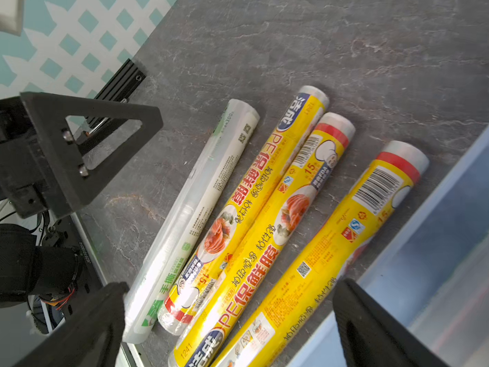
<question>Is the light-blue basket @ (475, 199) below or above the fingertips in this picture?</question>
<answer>In the picture, the light-blue basket @ (475, 199) is above the fingertips.</answer>
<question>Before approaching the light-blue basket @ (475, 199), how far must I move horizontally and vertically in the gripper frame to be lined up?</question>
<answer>You'd move 22.7 cm to the right and 3.2 cm down.</answer>
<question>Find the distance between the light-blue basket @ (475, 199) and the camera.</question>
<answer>Its depth is about 21.4 cm.</answer>
